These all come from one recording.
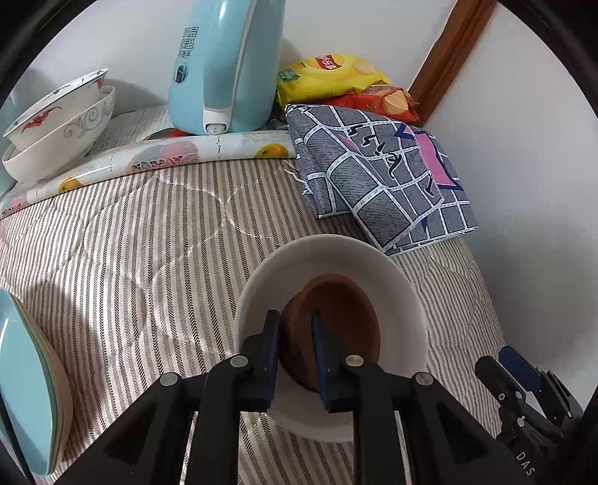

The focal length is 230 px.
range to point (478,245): 368 mm
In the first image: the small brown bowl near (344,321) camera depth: 135 mm
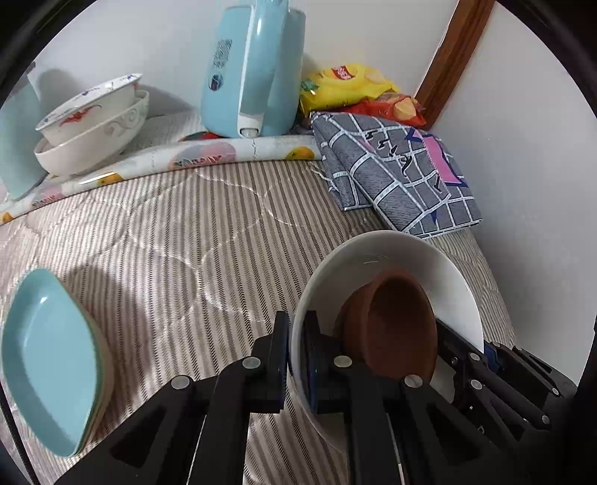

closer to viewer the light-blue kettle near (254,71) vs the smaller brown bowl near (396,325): the smaller brown bowl
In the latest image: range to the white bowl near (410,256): 130 mm
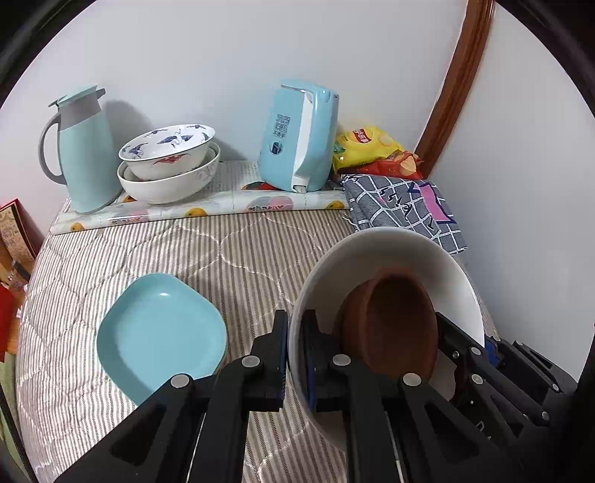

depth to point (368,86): 409 mm
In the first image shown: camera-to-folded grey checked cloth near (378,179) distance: 186 mm
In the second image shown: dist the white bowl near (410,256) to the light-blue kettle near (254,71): 209 mm
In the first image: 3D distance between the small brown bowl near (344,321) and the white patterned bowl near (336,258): 42 mm
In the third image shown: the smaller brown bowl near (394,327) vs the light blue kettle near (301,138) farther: the light blue kettle
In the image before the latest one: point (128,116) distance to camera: 180 mm
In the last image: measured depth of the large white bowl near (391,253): 129 mm
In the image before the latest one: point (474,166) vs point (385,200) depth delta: 154 mm
